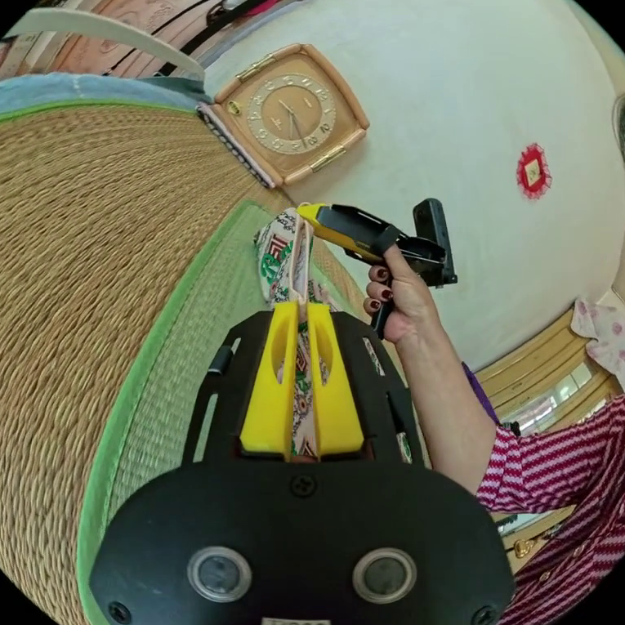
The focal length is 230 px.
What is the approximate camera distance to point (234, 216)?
400 mm

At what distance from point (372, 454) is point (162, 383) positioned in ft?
0.55

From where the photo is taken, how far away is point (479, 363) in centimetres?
175.5

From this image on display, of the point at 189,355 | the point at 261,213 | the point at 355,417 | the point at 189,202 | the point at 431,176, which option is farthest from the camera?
the point at 431,176

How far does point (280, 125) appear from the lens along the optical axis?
62.0 cm

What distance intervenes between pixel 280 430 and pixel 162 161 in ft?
1.38

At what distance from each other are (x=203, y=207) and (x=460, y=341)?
1642 millimetres

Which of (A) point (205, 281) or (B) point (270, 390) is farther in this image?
(A) point (205, 281)

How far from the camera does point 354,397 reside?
0.251ft

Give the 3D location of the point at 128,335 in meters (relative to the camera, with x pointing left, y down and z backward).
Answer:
(0.148, 0.018, -0.149)

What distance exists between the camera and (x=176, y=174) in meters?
0.30

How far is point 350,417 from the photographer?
0.229 ft

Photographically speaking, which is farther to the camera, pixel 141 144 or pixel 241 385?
pixel 141 144

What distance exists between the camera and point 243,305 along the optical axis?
0.30 m

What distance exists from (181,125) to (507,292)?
1.75 m

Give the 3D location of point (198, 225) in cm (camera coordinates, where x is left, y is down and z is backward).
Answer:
(16.6, -12.8, -29.6)

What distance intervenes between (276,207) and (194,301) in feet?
1.77

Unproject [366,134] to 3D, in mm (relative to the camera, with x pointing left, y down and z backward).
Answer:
(-199, -641, -673)

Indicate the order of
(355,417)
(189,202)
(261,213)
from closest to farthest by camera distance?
1. (355,417)
2. (189,202)
3. (261,213)

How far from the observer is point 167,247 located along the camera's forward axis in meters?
0.23

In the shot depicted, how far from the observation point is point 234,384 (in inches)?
3.04

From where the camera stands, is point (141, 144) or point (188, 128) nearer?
point (141, 144)

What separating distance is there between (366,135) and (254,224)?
1.953 ft
